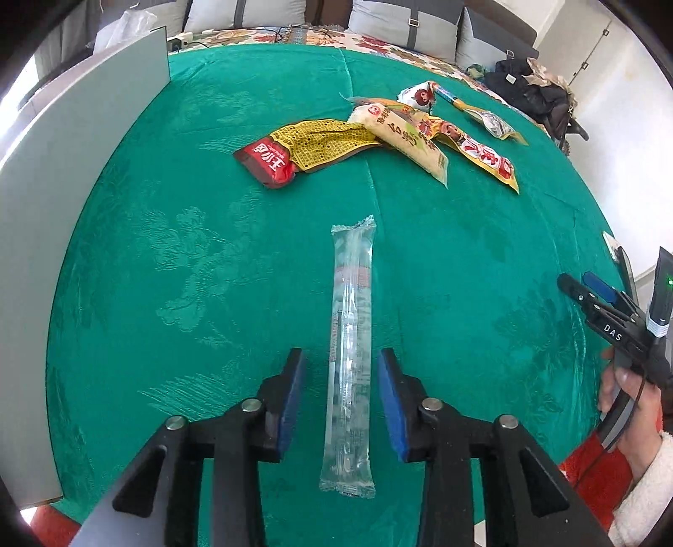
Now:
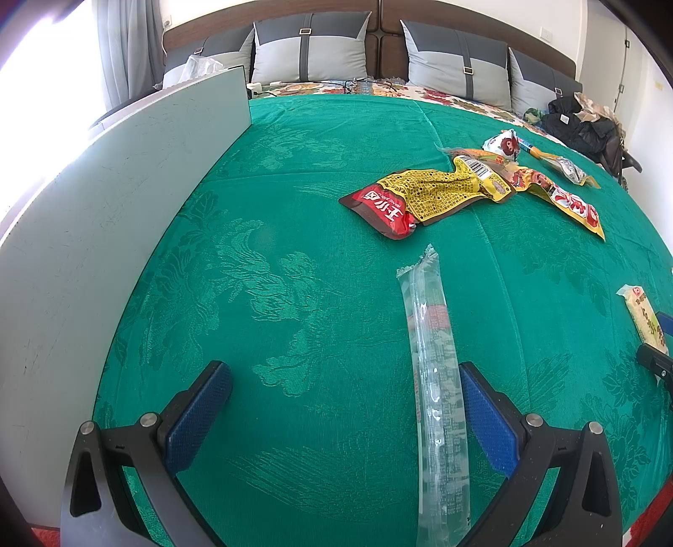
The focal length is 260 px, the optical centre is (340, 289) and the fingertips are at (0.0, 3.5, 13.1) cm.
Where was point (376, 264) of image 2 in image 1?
[257, 212]
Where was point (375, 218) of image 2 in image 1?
[260, 169]
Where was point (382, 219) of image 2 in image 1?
[266, 169]
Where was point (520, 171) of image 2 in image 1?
[428, 121]
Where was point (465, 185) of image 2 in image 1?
[359, 134]
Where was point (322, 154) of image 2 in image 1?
[228, 109]
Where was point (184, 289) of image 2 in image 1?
[102, 253]
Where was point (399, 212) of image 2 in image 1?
[281, 163]
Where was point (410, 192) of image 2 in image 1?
[297, 143]
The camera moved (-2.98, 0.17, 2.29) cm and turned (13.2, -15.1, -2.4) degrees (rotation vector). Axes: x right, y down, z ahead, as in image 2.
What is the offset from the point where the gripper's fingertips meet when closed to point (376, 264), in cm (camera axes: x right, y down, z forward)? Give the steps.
Match in image 1: (257, 212)
Lens distortion: too large to triangulate
Depth by eye ≈ 15.2 cm
Right of the camera = (x - centre x) × depth / focal length = (376 - 340) × 15.2 / 260 = 2.1 cm
Down from the camera = (y - centre y) × depth / focal length = (264 - 289) × 15.2 / 260 = -1.5 cm
Offset = (right, down, depth) - fingertips = (2.1, -1.5, 15.2) - (0.0, 3.5, 13.1) = (2.1, -5.0, 2.1) cm
If I closed now, would that point be between the fingertips? no
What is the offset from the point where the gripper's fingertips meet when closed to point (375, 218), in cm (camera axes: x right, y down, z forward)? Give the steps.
Match in image 1: (260, 169)
Lens distortion: too large to triangulate
Depth by eye ≈ 16.4 cm
Right of the camera ≈ 2.3 cm
Down from the camera ≈ -4.6 cm
Offset = (right, down, depth) - fingertips = (2.3, -4.6, 16.4) - (0.0, 3.5, 13.1) = (2.3, -8.1, 3.3) cm
If I closed now, would that point be between the fingertips? no
